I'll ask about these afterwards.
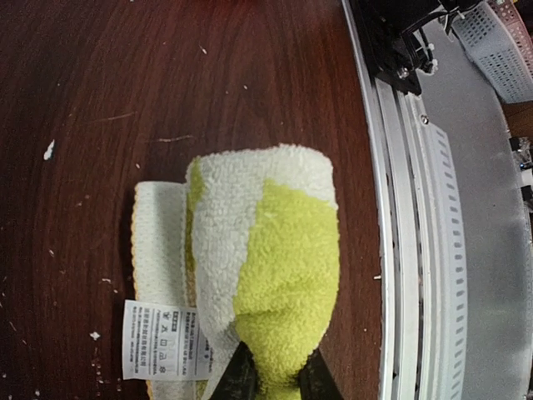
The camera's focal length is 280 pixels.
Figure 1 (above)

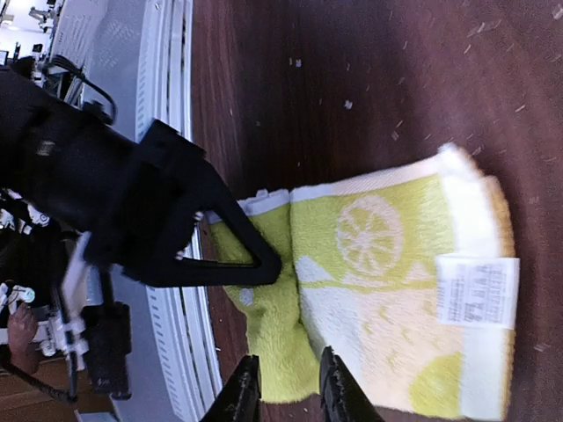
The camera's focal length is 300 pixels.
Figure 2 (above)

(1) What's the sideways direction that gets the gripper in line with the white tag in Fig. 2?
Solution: Right
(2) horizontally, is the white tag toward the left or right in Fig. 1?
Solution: Left
